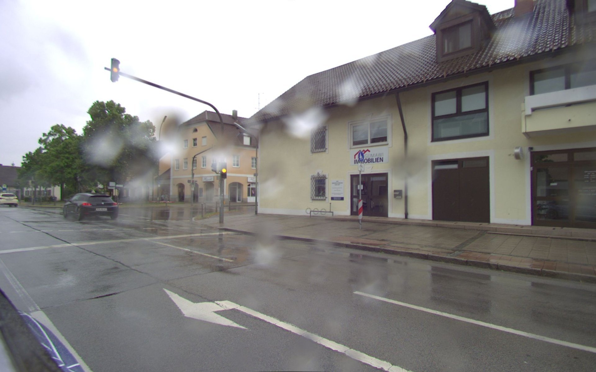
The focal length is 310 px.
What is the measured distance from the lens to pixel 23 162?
209ft

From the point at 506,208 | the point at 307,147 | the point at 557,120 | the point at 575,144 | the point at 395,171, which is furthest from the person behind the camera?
the point at 307,147

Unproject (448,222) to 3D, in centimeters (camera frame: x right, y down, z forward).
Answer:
(633, 150, 1261)

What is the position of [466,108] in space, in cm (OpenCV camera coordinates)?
(725, -311, 1298)

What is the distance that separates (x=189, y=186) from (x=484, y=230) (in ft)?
136

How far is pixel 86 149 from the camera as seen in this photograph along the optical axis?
38.2 metres

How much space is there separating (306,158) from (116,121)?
32980mm

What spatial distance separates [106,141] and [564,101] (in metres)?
44.4

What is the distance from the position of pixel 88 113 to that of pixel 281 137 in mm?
34459

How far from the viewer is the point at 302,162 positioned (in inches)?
738

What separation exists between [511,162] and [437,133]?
301cm

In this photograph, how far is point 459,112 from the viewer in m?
13.0

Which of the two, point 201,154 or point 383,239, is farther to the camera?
point 201,154

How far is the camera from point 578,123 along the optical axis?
31.0 feet

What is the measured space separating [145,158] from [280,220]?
107 feet

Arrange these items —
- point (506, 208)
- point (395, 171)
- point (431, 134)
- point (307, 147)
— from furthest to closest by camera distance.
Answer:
point (307, 147)
point (395, 171)
point (431, 134)
point (506, 208)

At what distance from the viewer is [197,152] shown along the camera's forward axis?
148ft

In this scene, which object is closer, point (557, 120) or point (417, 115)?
point (557, 120)

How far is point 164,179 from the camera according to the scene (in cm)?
5101

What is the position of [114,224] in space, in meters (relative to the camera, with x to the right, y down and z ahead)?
(-8.95, 1.92, 15.49)

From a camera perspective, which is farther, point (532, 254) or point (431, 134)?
point (431, 134)

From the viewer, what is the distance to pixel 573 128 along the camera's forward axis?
9.97 m

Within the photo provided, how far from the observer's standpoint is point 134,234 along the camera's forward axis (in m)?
11.0
